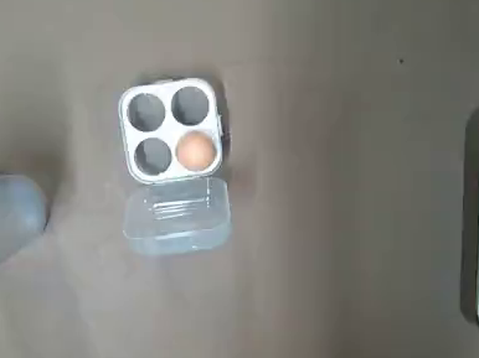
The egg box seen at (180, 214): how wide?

Around 3.9 in, I'd say.

